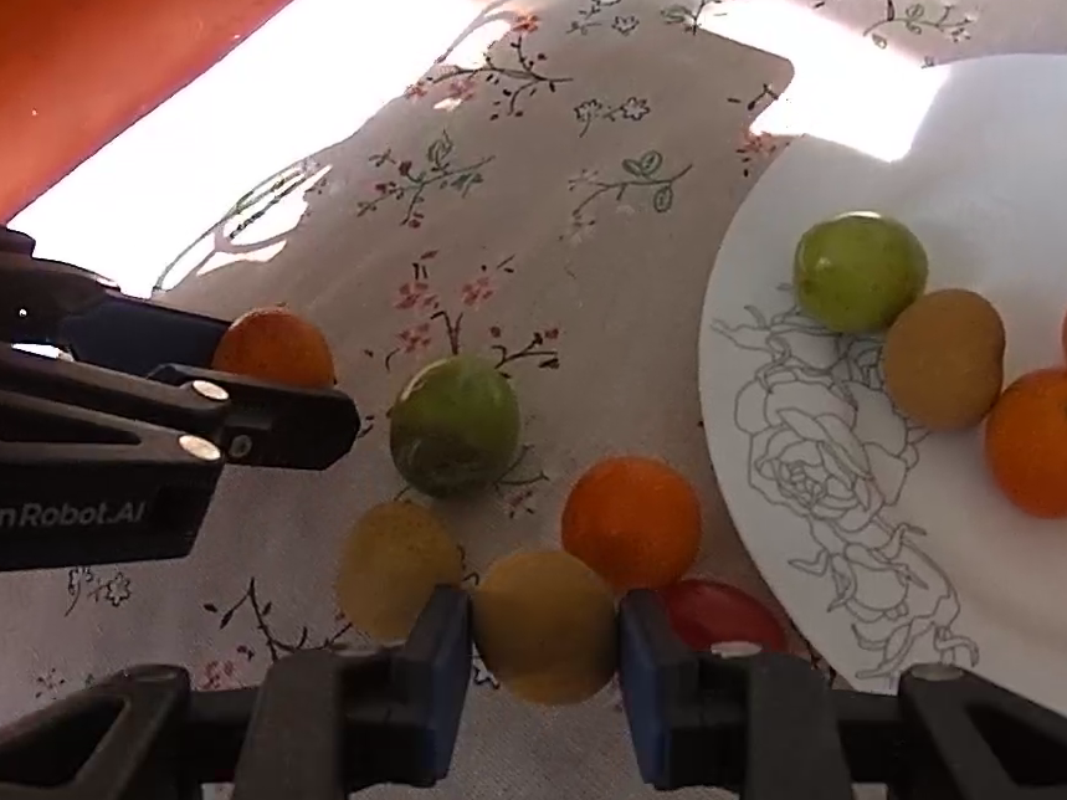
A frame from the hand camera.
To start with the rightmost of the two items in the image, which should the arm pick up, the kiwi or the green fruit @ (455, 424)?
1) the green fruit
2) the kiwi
2

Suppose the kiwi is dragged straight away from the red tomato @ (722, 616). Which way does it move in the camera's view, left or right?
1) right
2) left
1

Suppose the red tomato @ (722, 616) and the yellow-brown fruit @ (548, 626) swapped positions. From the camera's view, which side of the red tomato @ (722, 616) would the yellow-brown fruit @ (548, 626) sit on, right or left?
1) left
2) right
2

